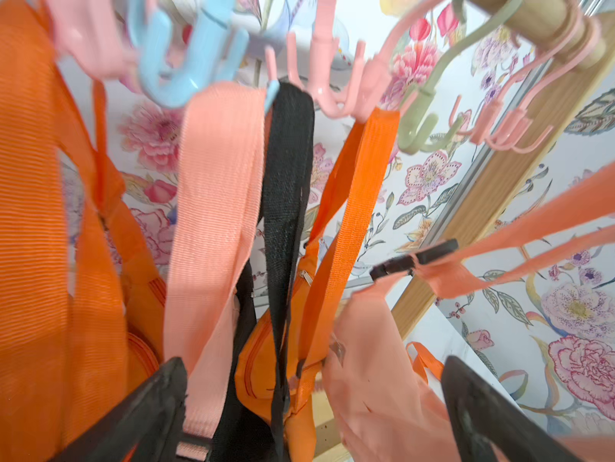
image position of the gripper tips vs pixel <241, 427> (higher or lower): Higher.
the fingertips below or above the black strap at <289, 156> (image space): Below.
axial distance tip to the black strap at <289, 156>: 8 centimetres.
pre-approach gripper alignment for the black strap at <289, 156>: 1 centimetre to the left, 5 centimetres up.
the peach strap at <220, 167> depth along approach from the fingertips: 6 centimetres.
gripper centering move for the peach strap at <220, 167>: 5 centimetres to the left, 5 centimetres up.
